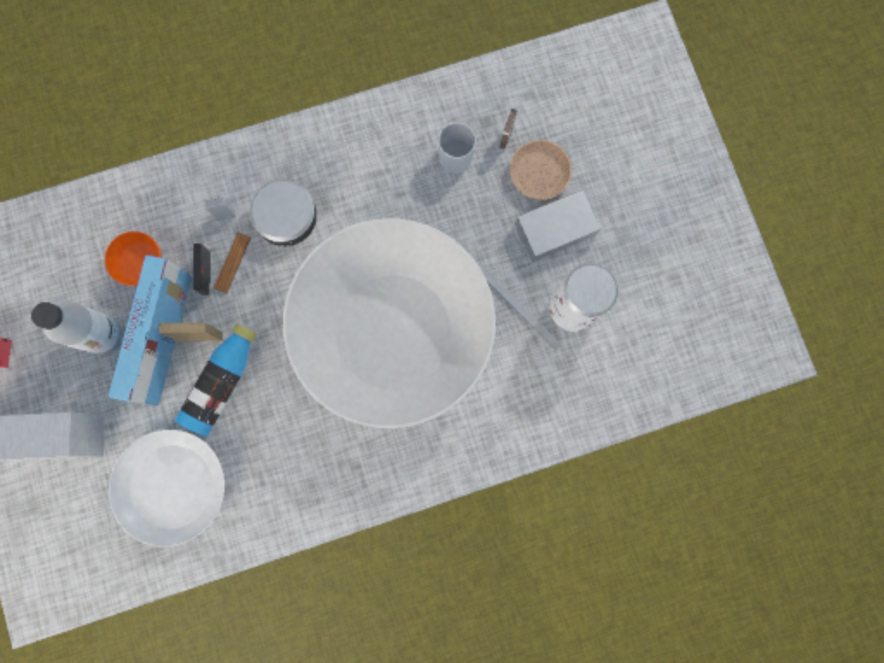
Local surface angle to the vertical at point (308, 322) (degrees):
33 deg
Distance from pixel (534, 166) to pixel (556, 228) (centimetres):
10.4 cm
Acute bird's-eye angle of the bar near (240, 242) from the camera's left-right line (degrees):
69 deg
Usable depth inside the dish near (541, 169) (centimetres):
1.4 cm
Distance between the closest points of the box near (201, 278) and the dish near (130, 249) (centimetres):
4.6 cm
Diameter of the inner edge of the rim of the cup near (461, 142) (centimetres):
4.6 cm
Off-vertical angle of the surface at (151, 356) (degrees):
1 deg
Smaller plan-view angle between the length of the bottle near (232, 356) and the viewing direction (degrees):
23 deg
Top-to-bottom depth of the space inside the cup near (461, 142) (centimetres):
5.3 cm
